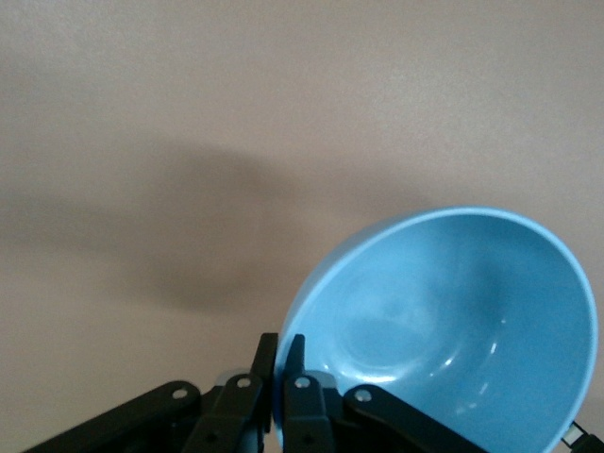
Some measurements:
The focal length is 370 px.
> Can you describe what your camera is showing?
A black gripper is holding a light blue bowl by its rim, with a plain beige surface and a soft shadow behind it.
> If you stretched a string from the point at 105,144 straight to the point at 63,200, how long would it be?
The segment joining the point at 105,144 and the point at 63,200 has a length of 2 inches.
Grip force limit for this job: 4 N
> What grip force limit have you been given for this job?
4 N
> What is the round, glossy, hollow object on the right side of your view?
It is a light blue bowl.
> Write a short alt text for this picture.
A black robot gripper grasps the edge of a shiny light blue bowl against a plain beige background.
